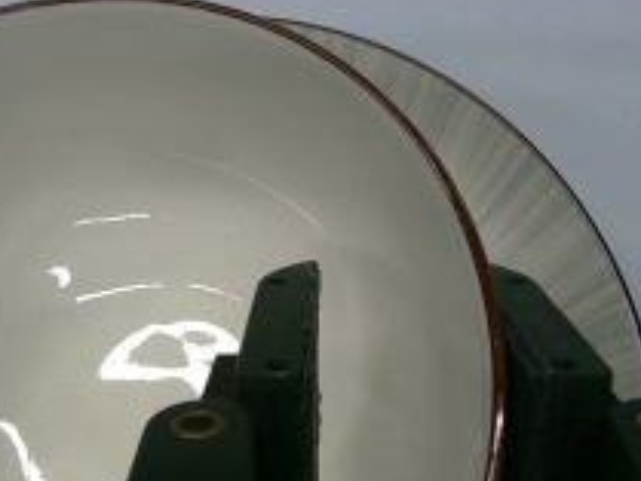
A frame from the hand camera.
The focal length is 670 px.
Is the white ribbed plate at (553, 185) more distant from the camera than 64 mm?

yes

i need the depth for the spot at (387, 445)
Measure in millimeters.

126

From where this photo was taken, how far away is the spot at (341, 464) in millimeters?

133

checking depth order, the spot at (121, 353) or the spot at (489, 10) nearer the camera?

spot at (121, 353)

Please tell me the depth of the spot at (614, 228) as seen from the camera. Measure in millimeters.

156

